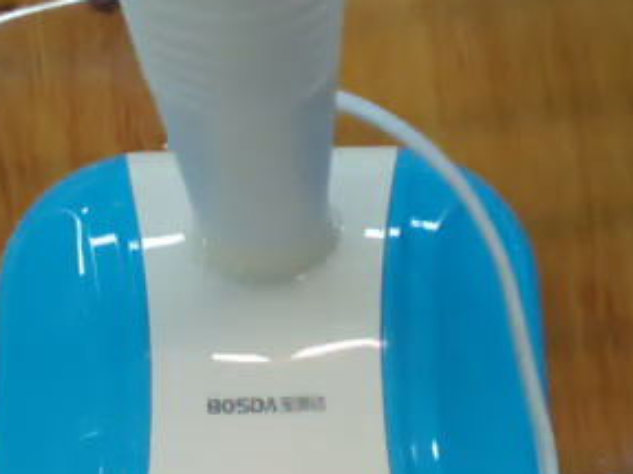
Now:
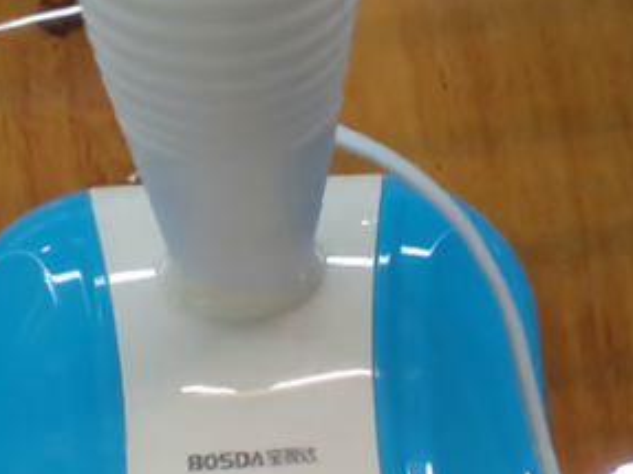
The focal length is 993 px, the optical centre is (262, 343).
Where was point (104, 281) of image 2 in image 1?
[138, 244]
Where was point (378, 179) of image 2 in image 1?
[393, 151]
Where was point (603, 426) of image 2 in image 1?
[601, 390]
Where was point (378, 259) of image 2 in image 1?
[389, 230]
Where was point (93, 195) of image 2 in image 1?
[129, 159]
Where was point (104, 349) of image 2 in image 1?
[135, 300]
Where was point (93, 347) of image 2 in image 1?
[126, 298]
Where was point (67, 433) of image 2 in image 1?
[99, 375]
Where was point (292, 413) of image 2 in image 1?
[305, 364]
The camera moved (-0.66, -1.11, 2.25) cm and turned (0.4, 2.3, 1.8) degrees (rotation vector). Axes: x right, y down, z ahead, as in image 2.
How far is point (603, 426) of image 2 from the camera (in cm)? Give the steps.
Same point in image 1: (601, 390)
Lens distortion: small
Without the rotation = (601, 390) rotated by (-0.4, -2.3, -1.8) degrees = (559, 386)
Parallax in x = 559 - 603 = -44 px
Pixels from centre = 559 - 262 = 297 px
Depth = (focal length * move right - pixels from centre * move ahead) / parallax = (993 * (-0.66) - 297 * 2.25) / (-44) = (-655.38 - 668.25) / (-44) = -1323.63 / (-44) = 30.1 cm
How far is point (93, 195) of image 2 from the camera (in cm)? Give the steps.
Same point in image 1: (129, 159)
Lens distortion: small
Without the rotation = (129, 159) rotated by (-0.4, -2.3, -1.8) degrees = (83, 170)
Parallax in y = 170 - 195 = -25 px
Pixels from centre = 170 - 343 = -173 px
Depth = (focal length * move down - pixels from centre * move ahead) / parallax = (993 * (-1.11) - (-173) * 2.25) / (-25) = (-1102.23 - (-389.25)) / (-25) = -712.98 / (-25) = 28.5 cm
